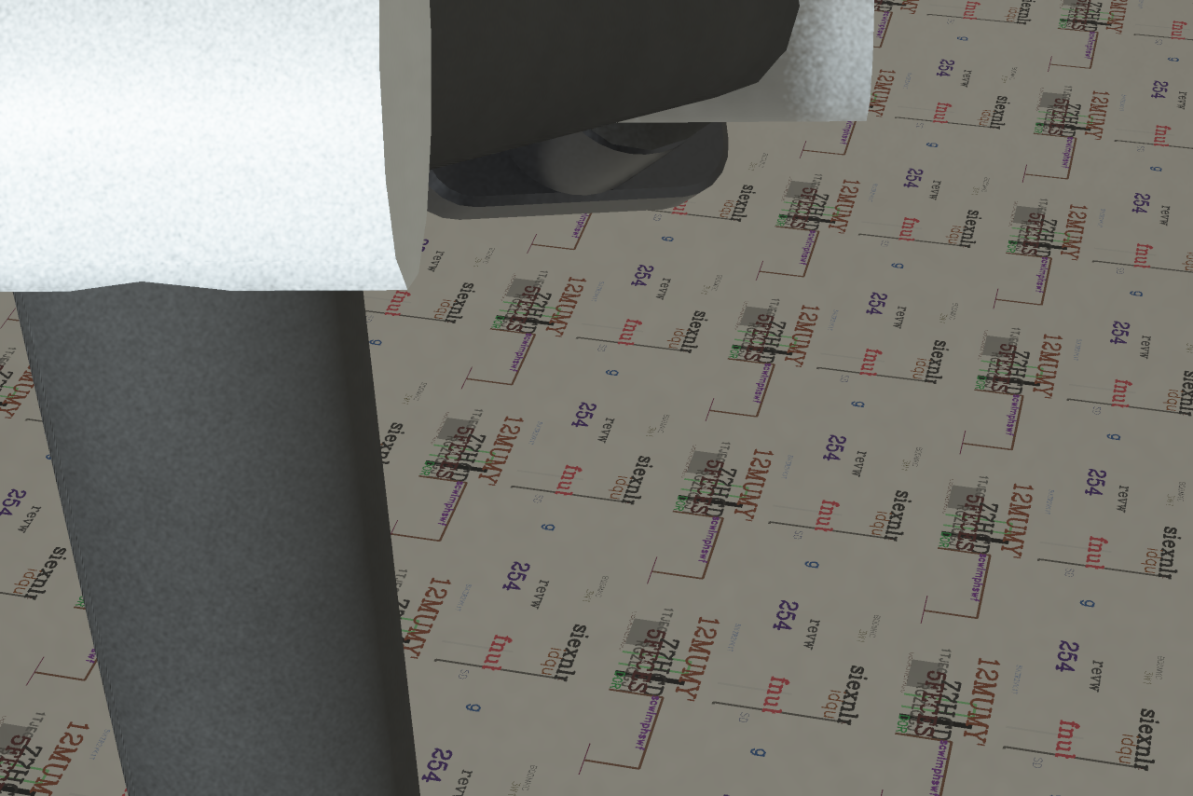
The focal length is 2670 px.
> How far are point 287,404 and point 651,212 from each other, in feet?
7.8 ft.
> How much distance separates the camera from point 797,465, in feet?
8.0 ft.
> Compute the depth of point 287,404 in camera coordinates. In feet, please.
1.3 ft.
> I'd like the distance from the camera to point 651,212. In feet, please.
9.1 ft.
